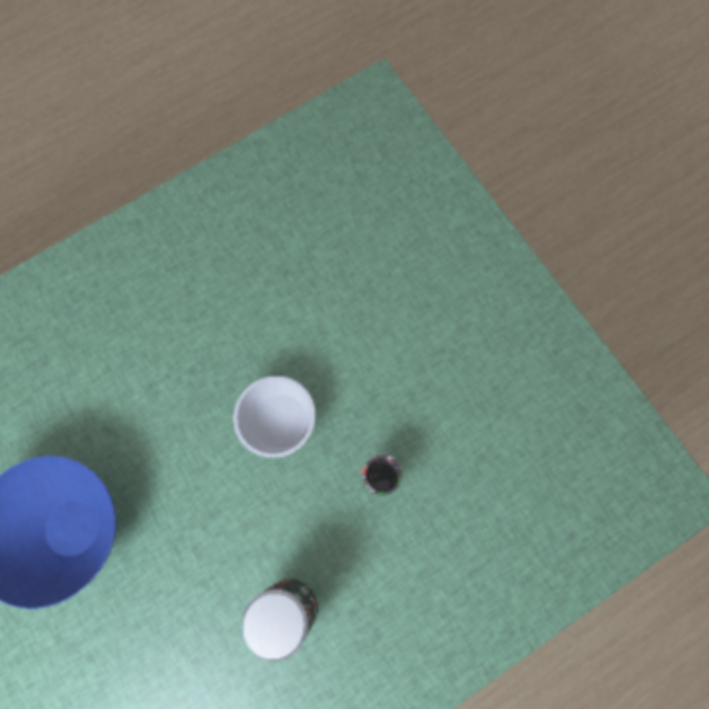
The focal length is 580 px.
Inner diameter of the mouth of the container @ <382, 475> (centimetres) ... 4.3 centimetres
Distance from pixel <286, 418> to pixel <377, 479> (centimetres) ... 15.1 centimetres
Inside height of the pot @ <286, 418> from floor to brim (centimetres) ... 4.3 centimetres
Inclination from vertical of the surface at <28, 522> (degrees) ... 46 degrees
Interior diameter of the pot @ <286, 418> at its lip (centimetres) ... 9.8 centimetres
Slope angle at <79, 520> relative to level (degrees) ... 0 degrees
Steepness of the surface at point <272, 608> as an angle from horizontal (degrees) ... 0 degrees
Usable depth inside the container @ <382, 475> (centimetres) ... 4.9 centimetres
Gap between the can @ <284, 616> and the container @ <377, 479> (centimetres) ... 14.3 centimetres
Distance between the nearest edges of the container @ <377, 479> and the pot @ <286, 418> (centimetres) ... 8.2 centimetres
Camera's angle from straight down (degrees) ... 15 degrees
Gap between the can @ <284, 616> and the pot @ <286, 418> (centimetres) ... 15.4 centimetres
